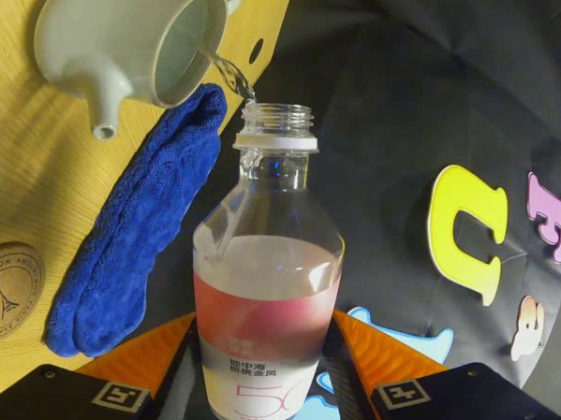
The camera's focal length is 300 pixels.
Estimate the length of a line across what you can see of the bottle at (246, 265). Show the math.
True span ≈ 4.8 cm
Endpoints: (194, 265), (341, 265)
Span in the image = 341 − 194 = 147 px
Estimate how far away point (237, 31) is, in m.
0.353
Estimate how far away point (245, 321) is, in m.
0.084
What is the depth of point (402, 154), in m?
0.527
